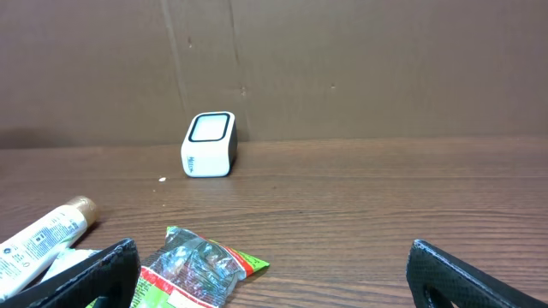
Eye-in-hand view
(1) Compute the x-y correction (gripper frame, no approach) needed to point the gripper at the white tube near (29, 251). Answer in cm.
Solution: left 28.8 cm / down 17.2 cm
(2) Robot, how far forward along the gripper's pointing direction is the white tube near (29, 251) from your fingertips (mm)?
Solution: 174 mm
